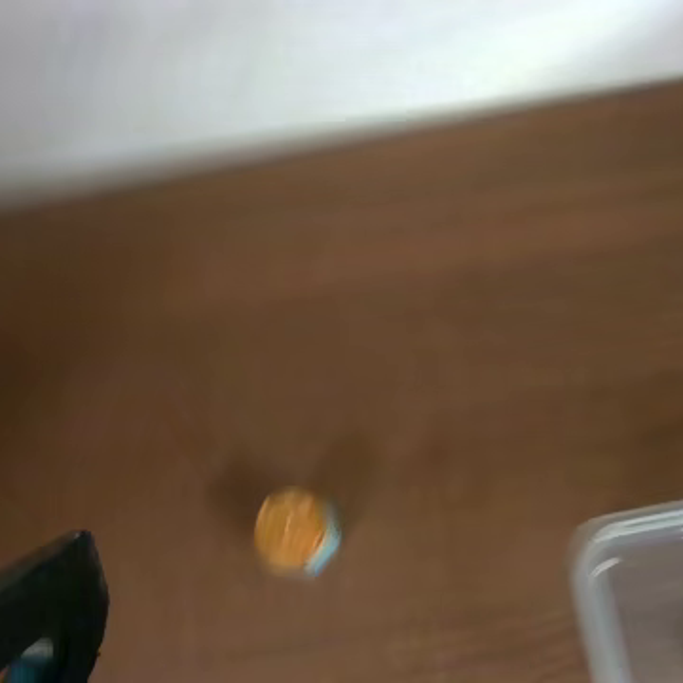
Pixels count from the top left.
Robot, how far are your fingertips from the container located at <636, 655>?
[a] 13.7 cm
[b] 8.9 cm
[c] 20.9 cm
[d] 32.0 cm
d
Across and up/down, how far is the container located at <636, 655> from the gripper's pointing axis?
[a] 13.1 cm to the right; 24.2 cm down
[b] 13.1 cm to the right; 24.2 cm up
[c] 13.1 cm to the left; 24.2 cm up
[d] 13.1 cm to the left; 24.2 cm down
a
